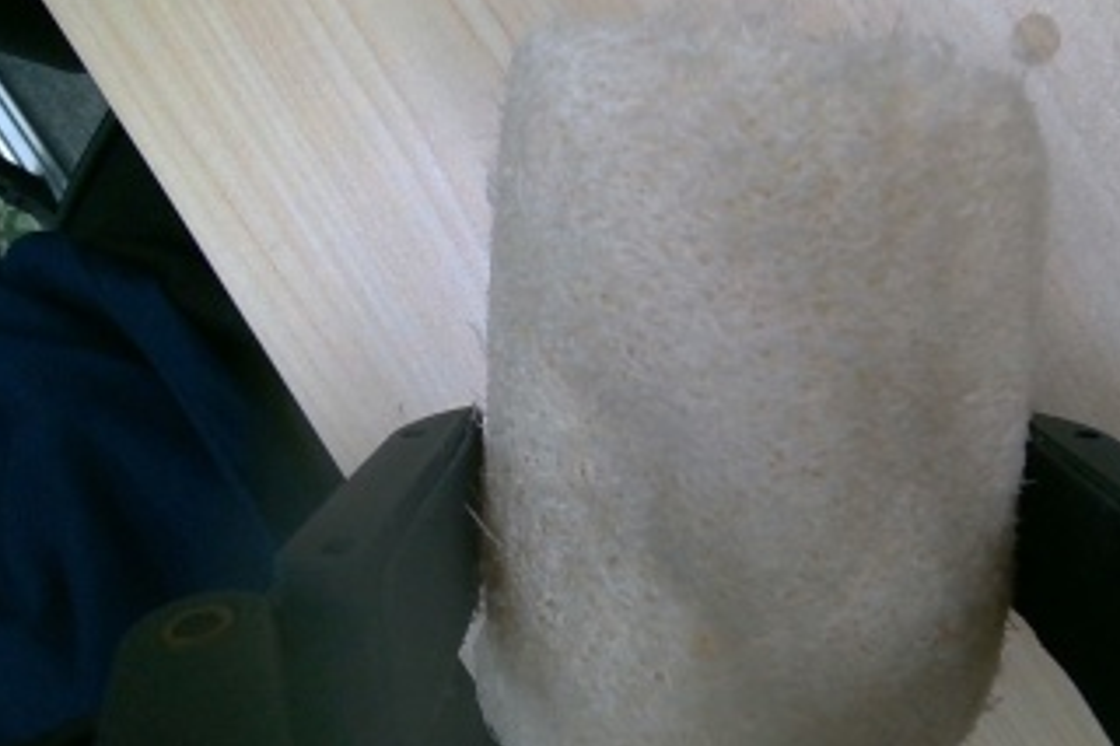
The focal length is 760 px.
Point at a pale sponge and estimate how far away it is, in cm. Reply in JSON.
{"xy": [761, 411], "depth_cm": 6.9}
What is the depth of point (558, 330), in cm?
7.2
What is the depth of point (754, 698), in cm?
7.5
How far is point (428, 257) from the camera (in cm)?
14.4
